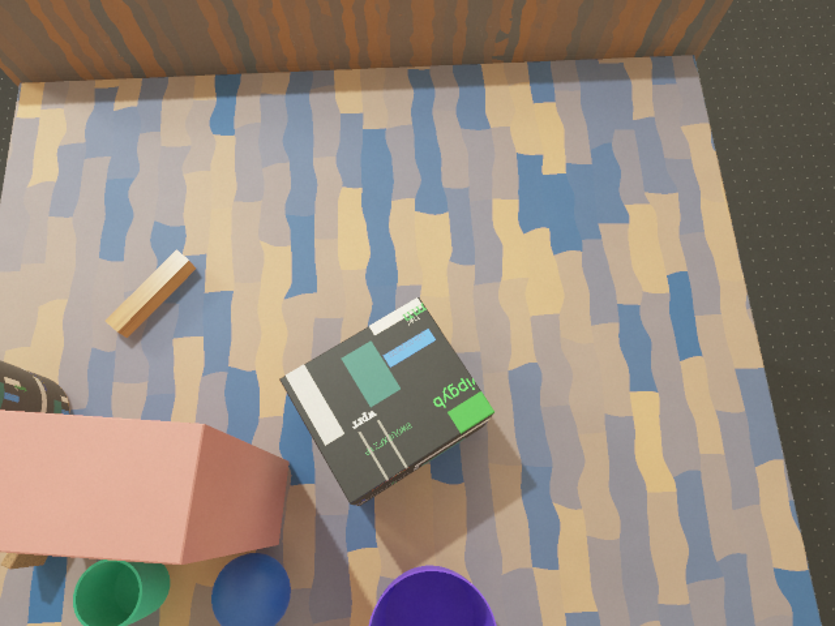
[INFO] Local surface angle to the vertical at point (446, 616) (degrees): 90
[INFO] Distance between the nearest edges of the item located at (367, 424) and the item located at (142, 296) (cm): 15.8
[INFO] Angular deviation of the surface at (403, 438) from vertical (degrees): 90
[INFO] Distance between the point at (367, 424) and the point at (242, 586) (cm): 14.8
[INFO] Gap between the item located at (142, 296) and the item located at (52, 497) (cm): 9.9
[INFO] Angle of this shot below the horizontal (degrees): 72
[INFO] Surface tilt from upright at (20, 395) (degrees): 0
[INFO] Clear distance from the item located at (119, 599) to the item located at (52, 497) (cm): 1.4
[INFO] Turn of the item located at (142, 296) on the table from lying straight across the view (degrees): 51
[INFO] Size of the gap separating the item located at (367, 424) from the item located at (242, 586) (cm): 7.3
